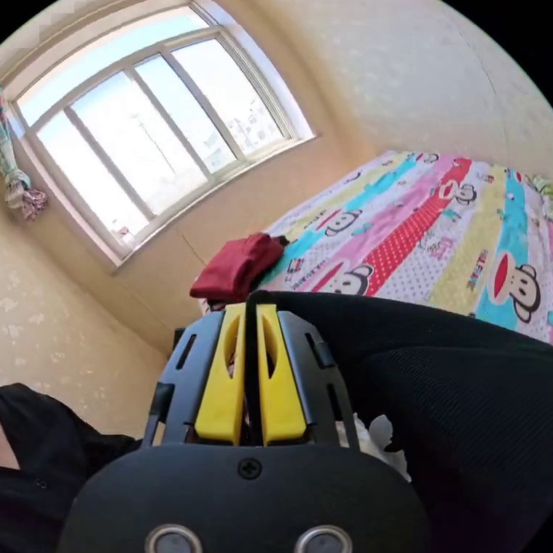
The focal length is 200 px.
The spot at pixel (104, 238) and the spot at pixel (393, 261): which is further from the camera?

the spot at pixel (104, 238)

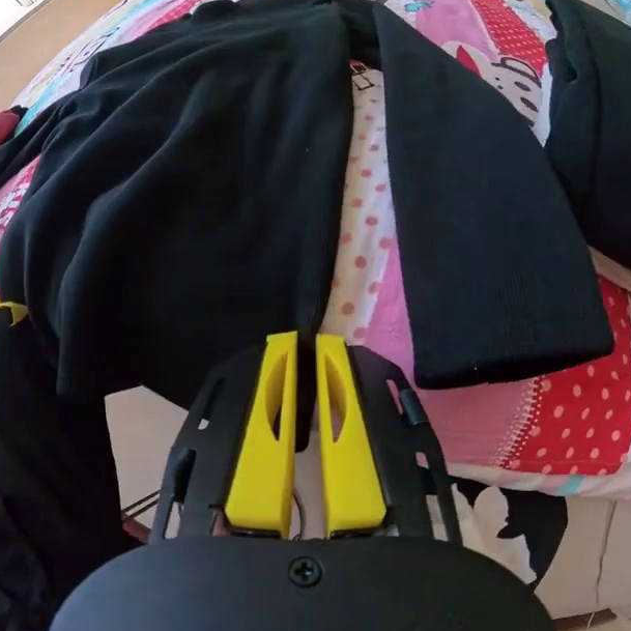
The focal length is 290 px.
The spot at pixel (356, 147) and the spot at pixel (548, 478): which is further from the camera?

the spot at pixel (356, 147)

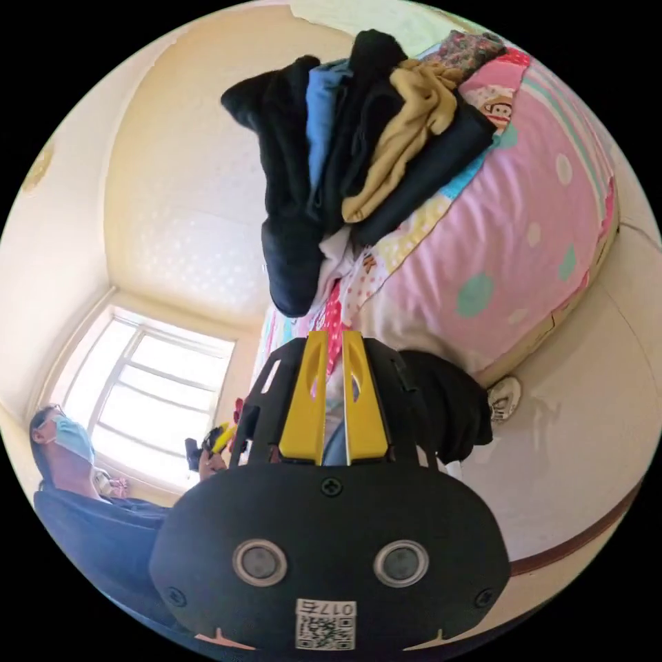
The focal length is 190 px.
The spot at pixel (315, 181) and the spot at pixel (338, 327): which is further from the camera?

the spot at pixel (338, 327)

